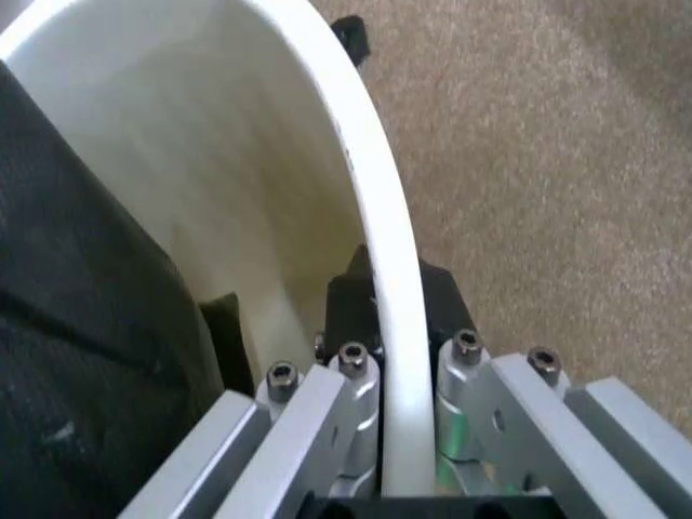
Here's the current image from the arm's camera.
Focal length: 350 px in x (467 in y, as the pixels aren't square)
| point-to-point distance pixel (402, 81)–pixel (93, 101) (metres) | 0.285 |
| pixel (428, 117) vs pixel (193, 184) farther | pixel (428, 117) |
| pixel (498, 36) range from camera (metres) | 0.341 |
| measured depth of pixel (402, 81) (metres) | 0.372 |
